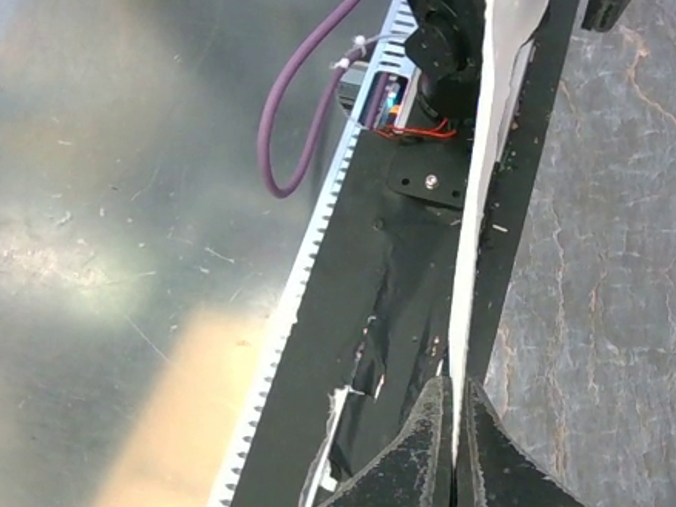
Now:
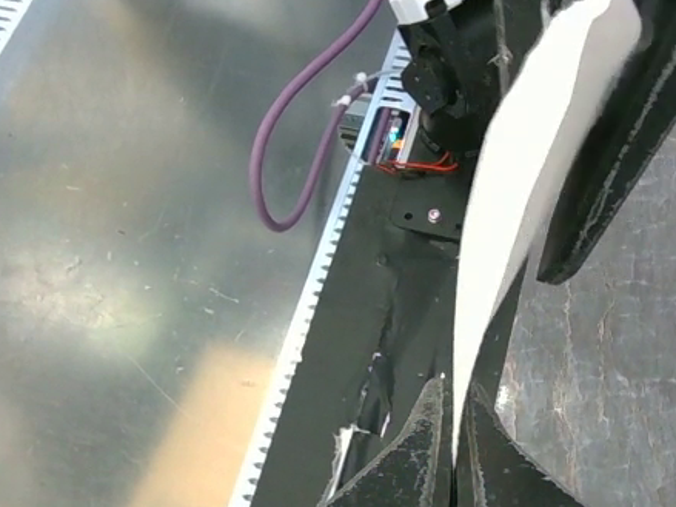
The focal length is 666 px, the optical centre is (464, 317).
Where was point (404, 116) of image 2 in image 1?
[402, 81]
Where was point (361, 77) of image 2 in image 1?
[359, 41]
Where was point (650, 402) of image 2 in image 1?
[639, 371]
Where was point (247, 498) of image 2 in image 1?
[241, 456]
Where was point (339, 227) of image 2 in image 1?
[336, 190]
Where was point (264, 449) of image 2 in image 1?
[258, 408]
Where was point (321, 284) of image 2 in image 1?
[317, 246]
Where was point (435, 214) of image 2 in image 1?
[432, 181]
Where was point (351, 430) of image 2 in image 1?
[346, 391]
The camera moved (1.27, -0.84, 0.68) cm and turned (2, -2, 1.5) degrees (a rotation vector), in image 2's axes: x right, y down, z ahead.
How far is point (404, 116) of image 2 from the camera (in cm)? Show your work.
Same point in image 1: (402, 81)
Lens distortion: small
Corrected for the turn = (402, 81) rotated by (-2, 2, -1.5) degrees = (420, 109)
Shift in x = 420 - 404 = 16 px
Pixels from centre = 420 - 464 = -44 px
Depth = (focal length * move right - pixels from centre * move ahead) / shift = (666 * 1.27 - (-44) * 0.68) / 16 = (845.82 - (-29.92)) / 16 = 875.74 / 16 = 54.7 cm
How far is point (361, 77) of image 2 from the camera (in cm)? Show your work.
Same point in image 1: (359, 41)
Lens distortion: small
Corrected for the turn = (359, 41) rotated by (-2, 2, -1.5) degrees = (377, 72)
Shift in x = 377 - 361 = 16 px
Pixels from centre = 377 - 464 = -87 px
Depth = (focal length * move right - pixels from centre * move ahead) / shift = (666 * 1.27 - (-87) * 0.68) / 16 = (845.82 - (-59.16)) / 16 = 904.98 / 16 = 56.6 cm
